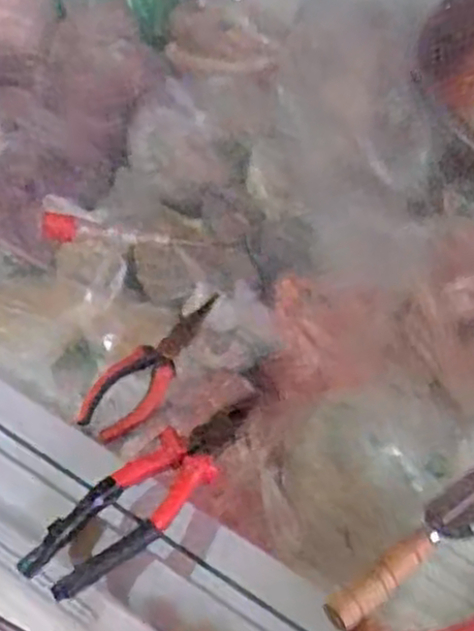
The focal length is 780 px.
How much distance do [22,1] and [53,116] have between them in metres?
0.201

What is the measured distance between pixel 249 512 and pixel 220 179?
0.417 m

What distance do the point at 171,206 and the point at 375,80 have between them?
29.2 cm

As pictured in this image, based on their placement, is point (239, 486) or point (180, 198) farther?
point (180, 198)

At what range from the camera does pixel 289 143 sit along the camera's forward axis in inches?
38.19

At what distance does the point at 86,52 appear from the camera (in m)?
0.995

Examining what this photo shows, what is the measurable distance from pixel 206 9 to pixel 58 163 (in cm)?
32.6

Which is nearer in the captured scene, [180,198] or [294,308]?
[294,308]

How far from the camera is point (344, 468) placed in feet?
2.314

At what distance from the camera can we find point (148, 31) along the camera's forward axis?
1.031 metres

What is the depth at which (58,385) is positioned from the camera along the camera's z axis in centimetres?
76.1

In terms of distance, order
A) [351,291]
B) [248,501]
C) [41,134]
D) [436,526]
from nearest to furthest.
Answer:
[436,526], [248,501], [351,291], [41,134]

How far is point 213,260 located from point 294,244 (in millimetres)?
94

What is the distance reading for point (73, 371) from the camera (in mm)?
765

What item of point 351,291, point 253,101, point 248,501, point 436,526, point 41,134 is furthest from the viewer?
point 253,101

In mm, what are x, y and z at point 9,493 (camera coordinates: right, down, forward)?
(-285, 223, 970)

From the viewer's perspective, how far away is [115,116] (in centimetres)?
94.4

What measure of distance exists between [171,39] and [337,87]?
22.5cm

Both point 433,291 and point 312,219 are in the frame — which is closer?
point 433,291

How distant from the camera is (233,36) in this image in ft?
3.336

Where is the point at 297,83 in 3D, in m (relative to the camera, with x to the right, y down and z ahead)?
(0.076, -0.287, 0.992)

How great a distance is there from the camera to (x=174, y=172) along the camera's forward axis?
0.945 metres

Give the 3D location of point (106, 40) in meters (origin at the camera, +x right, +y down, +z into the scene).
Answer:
(-0.163, -0.343, 1.011)
